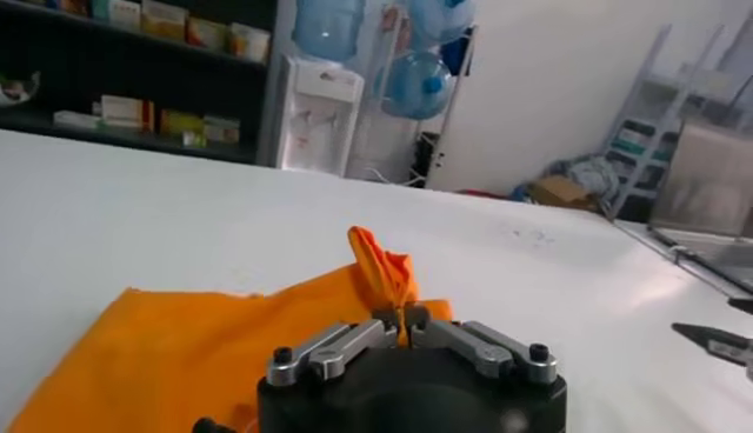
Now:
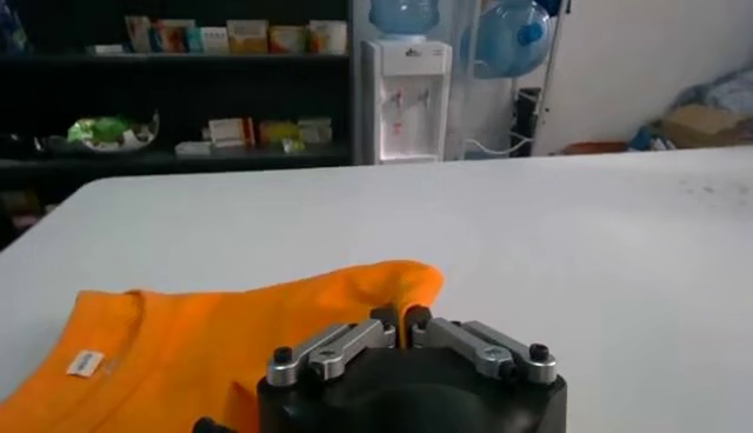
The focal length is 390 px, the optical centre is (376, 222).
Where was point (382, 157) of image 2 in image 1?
[285, 167]
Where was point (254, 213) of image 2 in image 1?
[110, 185]
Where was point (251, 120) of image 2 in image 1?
[152, 105]
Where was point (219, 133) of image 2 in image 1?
[112, 110]
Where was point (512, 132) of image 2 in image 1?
[411, 168]
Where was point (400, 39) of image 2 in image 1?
[318, 62]
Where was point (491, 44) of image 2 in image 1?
[399, 86]
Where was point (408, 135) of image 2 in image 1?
[313, 152]
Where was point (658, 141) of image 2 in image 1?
[528, 200]
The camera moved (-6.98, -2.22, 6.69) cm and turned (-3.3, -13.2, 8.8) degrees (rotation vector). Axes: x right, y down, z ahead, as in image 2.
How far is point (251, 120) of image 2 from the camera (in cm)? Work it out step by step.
In image 1: (152, 105)
Lens distortion: small
With the camera's turn undone = (152, 105) rotated by (3.3, 13.2, -8.8) degrees = (242, 120)
Parallax in x = 242 − 251 = -9 px, too small to triangulate
Estimated depth ≈ 166.4 cm
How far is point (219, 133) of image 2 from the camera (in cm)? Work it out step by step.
In image 1: (112, 110)
Lens distortion: small
With the camera's turn undone = (112, 110) rotated by (3.3, 13.2, -8.8) degrees = (211, 131)
Parallax in x = 211 − 219 = -8 px, too small to triangulate
Estimated depth ≈ 163.5 cm
